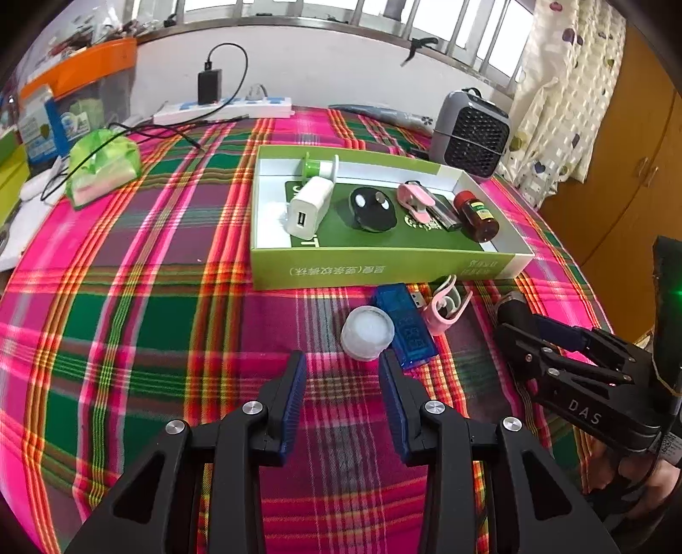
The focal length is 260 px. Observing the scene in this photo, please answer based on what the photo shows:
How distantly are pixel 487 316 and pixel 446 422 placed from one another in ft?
0.466

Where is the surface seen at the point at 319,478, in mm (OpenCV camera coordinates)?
(-9, 88, 99)

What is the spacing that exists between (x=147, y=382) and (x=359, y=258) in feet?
0.456

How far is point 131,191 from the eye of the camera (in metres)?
0.194

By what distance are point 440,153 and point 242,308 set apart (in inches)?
12.80

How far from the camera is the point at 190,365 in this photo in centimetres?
11.9

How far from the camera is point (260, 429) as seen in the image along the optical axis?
0.071 meters

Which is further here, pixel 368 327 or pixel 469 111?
pixel 469 111

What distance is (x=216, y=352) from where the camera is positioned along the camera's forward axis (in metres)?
0.127

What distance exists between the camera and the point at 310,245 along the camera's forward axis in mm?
186

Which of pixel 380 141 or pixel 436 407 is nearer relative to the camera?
pixel 436 407

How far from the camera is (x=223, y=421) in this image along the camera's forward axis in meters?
0.068

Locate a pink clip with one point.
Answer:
(446, 309)

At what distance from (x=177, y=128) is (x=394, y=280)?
0.417m

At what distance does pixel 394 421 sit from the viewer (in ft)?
0.265

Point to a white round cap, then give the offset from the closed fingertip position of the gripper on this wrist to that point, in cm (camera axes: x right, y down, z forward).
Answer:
[368, 333], offset (1.5, -1.2, 0.3)

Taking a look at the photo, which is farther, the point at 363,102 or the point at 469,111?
the point at 363,102

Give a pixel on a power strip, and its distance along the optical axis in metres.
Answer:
[226, 111], 0.332 metres

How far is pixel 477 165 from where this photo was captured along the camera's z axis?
0.314 m

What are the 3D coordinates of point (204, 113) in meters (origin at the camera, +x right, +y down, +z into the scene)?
(-0.225, -0.295, 0.322)

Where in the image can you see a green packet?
(102, 166)
